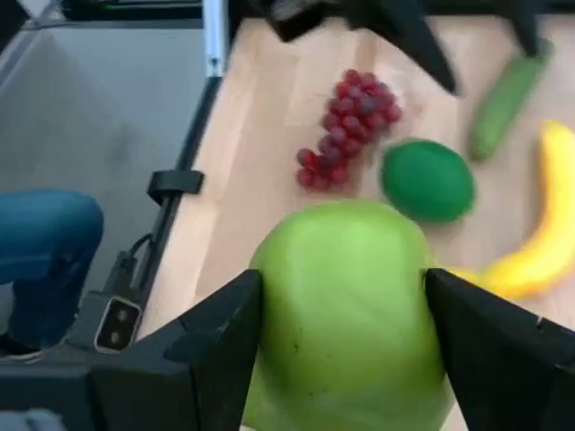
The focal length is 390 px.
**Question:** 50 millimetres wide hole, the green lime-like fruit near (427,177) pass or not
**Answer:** No.

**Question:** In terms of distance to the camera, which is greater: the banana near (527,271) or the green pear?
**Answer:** The banana.

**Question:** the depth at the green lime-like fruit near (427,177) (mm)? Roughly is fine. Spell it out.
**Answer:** Three hundred thirteen millimetres.

